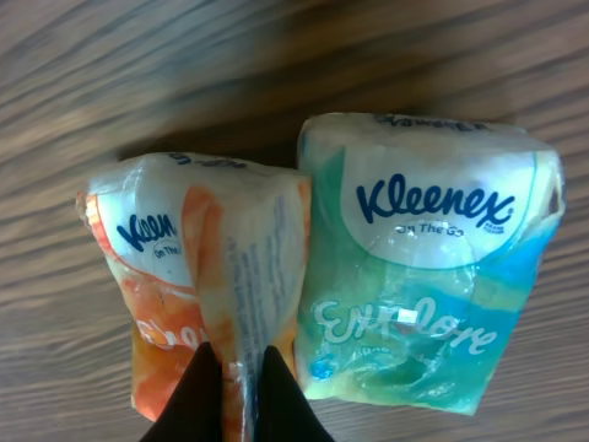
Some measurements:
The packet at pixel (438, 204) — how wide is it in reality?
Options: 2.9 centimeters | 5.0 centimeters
5.0 centimeters
